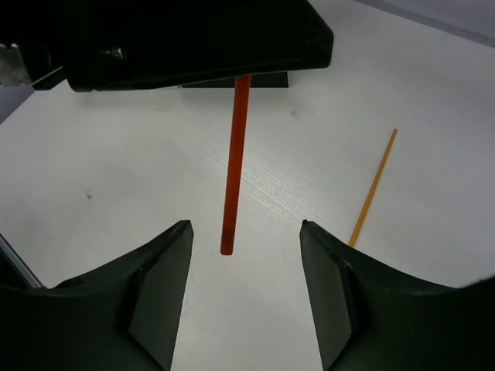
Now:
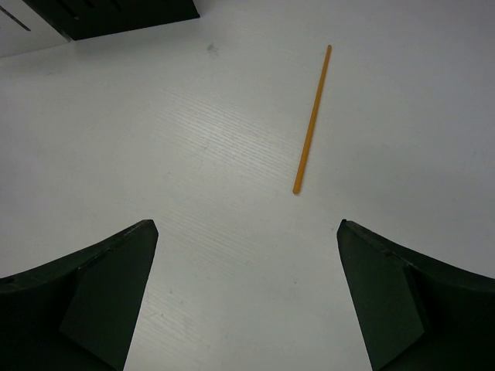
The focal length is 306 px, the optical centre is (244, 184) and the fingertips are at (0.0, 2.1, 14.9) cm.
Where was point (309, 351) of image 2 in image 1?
out of view
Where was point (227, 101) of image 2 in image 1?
[301, 159]
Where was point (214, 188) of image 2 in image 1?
[279, 229]
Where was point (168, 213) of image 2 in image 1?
[237, 243]
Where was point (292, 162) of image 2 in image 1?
[350, 219]
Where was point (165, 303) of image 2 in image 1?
[220, 320]
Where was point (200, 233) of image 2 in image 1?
[261, 265]
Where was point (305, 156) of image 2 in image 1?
[362, 217]
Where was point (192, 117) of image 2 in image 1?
[269, 166]
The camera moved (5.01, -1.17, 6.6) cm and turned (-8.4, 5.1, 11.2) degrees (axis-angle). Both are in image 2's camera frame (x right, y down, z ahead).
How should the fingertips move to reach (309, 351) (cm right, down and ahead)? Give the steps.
Match in image 1: out of view, so can't triangulate
Estimated depth ≈ 30.3 cm
Right of the camera ≈ 6.5 cm
Down from the camera ≈ 16.8 cm
Offset = (right, down, depth) - fingertips = (6.5, 16.8, 30.3) - (0.0, 2.1, 14.9) = (6.5, 14.7, 15.4) cm
Would the fingertips close on that exact spot? no
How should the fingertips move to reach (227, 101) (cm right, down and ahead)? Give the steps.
Match in image 1: (301, 159)
Lens distortion: small
With the camera's turn undone = (301, 159) rotated by (8.4, -5.1, -11.2) degrees = (264, 106)
Disparity in x = 264 - 227 = 37 px
Pixels from centre = 264 - 244 = 20 px
Depth = (focal length × move right - pixels from centre × move ahead) / disparity = (306 × 5.01 - 20 × 6.6) / 37 = (1533.06 - 132) / 37 = 1401.06 / 37 = 37.9 cm
Right of the camera = (x - centre x) × depth / focal length = (227 - 244) × 37.9 / 306 = -2.1 cm
Down from the camera = (y - centre y) × depth / focal length = (101 - 184) × 37.9 / 306 = -10.3 cm
Offset = (right, down, depth) - fingertips = (-2.1, -10.3, 37.9) - (0.0, 2.1, 14.9) = (-2.1, -12.4, 23.0) cm
Would the fingertips close on that exact spot? no
